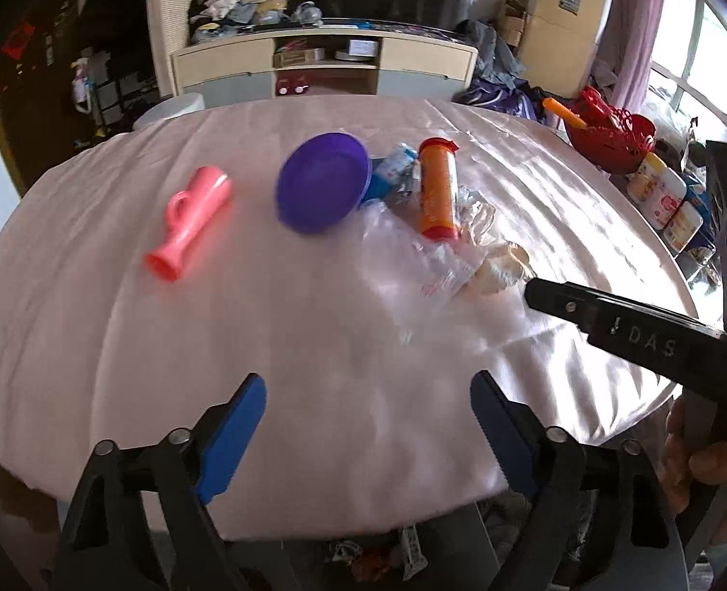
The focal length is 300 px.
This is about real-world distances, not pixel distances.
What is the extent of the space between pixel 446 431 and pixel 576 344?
115 millimetres

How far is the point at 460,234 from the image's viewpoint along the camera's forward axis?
0.178 meters

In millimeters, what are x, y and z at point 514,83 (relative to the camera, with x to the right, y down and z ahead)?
(834, -1187, 1171)

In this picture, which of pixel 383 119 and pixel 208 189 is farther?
pixel 383 119

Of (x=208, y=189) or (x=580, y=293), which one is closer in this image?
(x=580, y=293)

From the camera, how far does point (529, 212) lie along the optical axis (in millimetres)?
245

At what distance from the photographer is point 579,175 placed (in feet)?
1.064

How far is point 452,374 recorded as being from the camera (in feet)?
0.486

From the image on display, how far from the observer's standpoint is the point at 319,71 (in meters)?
1.210

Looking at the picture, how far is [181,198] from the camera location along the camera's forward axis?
0.558ft

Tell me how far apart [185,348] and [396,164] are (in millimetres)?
184

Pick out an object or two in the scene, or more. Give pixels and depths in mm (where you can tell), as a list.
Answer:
- pink plastic cup [189, 222]: 175 mm
- low cream cabinet [322, 64]: 1100 mm
- clear plastic bag [413, 270]
- purple bowl [322, 182]: 192 mm

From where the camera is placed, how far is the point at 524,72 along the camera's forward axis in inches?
45.25

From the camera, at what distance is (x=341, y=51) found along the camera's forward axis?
1.093m

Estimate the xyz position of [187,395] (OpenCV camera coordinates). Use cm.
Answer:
(-9.2, 5.2, 12.7)

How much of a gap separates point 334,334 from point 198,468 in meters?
0.103

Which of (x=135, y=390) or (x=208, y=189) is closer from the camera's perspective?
(x=135, y=390)

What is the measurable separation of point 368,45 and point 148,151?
49.76 inches
